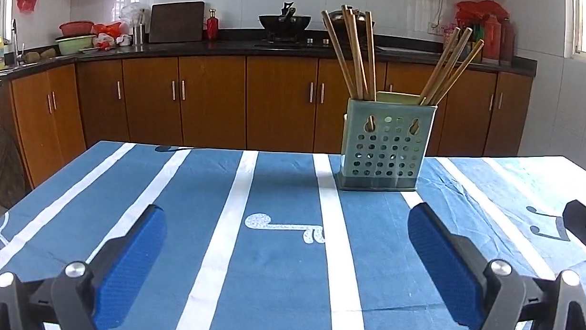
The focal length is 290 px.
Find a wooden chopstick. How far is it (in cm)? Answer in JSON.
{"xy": [336, 46], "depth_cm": 36.7}
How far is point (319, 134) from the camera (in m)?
1.625
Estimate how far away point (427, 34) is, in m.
1.975
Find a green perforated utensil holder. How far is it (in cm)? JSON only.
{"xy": [386, 135], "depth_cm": 40.4}
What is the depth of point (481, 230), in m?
0.322
